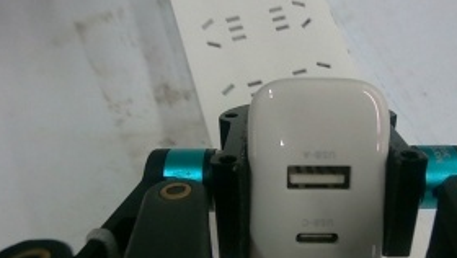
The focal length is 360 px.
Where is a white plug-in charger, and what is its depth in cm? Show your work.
Position in the image: (317, 124)
Opposite edges: (252, 192), (382, 192)
Size in pixels = 382 - 252 = 130 px
Actual size ≈ 3.4 cm
Depth = focal length · actual size / size in pixels = 360 · 3.4 / 130 = 9.4 cm
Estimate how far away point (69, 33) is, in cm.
21.9
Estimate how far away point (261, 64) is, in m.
0.188
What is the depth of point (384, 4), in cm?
24.2
